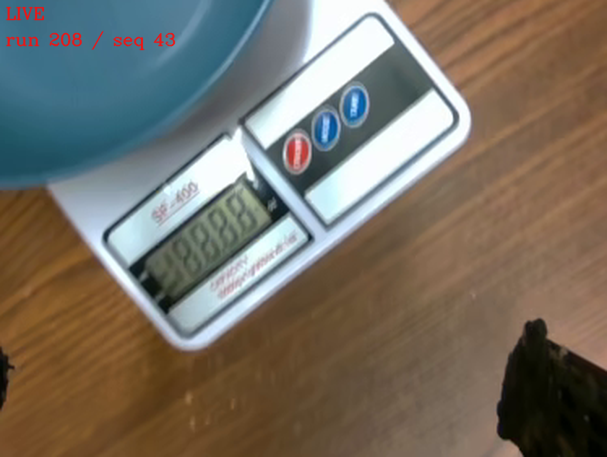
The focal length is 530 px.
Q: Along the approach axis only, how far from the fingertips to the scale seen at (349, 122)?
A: 121 mm
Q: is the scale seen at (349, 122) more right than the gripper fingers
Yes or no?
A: yes
